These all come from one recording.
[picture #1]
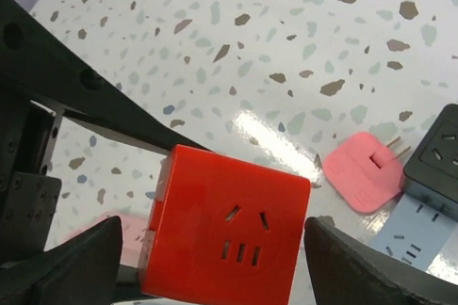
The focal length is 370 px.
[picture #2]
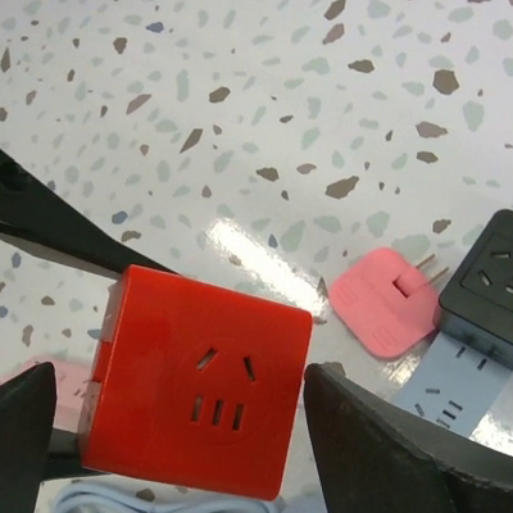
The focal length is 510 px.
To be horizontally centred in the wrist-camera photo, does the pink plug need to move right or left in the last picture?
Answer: left
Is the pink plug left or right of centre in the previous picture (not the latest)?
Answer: right
